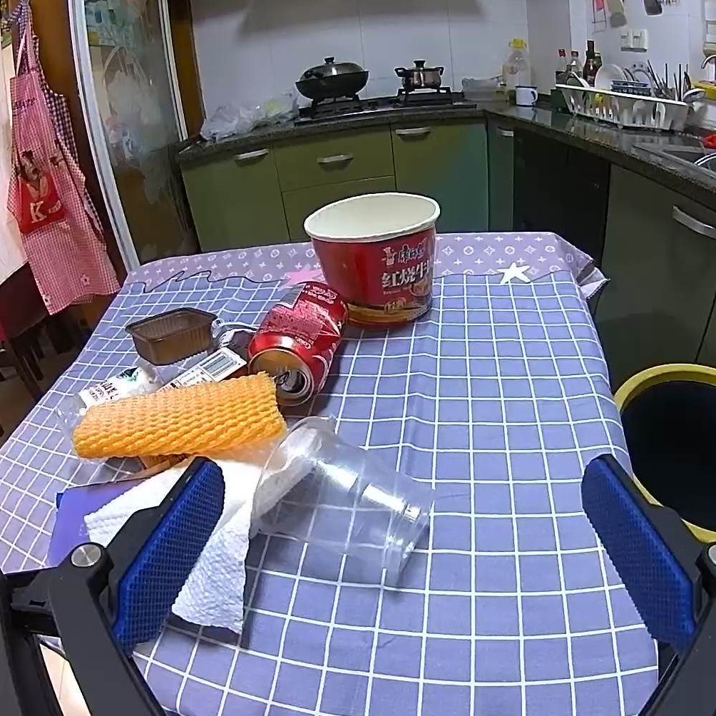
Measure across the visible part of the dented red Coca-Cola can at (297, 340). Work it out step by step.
Real size ≈ 6.7 cm
Endpoints: (263, 320), (332, 361)
Size in pixels = sqrt((332 - 263)^2 + (361 - 320)^2) = 80 px
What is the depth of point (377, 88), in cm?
194.7
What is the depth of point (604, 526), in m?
0.09
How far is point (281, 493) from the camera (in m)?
0.23
